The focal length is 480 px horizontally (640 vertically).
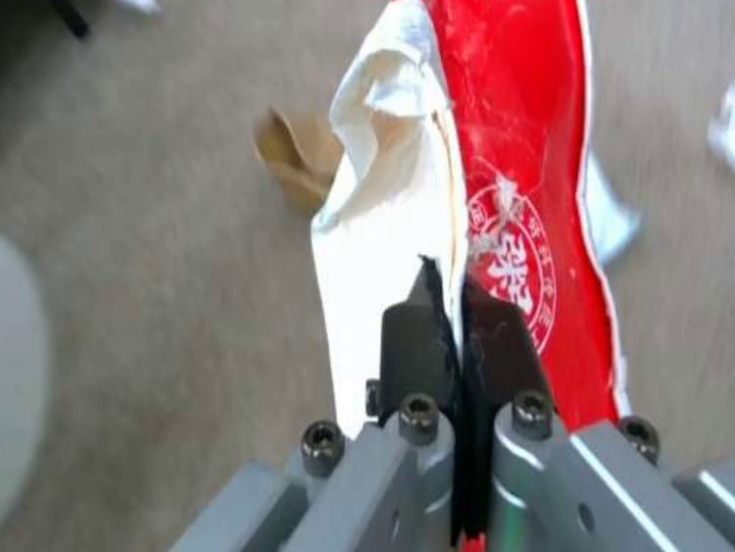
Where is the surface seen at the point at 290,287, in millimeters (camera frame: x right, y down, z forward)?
(-78, 9, 503)

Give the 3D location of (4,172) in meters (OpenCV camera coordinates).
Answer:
(-0.522, -0.112, 0.732)

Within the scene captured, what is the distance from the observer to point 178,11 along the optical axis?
2.537 feet

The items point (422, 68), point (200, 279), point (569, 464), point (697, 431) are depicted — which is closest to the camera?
point (569, 464)

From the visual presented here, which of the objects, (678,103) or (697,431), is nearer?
(697,431)

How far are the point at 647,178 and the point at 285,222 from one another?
1.213 feet

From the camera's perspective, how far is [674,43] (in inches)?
18.91

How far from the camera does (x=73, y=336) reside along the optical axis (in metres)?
0.562

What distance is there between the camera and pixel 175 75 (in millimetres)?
707

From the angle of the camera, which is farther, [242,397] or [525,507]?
[242,397]

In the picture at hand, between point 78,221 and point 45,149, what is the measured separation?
0.154m

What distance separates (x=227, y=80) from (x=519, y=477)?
662mm

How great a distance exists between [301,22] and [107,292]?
0.362 meters

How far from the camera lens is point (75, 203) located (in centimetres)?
65.6

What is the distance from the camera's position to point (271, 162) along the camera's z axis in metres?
0.509

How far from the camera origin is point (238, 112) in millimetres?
637

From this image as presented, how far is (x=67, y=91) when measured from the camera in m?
0.774

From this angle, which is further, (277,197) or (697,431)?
(277,197)

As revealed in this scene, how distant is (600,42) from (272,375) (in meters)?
0.436

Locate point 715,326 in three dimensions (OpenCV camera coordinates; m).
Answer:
(0.283, 0.030, 0.364)

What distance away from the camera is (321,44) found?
2.102 ft

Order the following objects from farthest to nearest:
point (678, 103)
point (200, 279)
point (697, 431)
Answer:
point (200, 279) → point (678, 103) → point (697, 431)

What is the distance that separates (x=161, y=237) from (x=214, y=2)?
0.326 metres
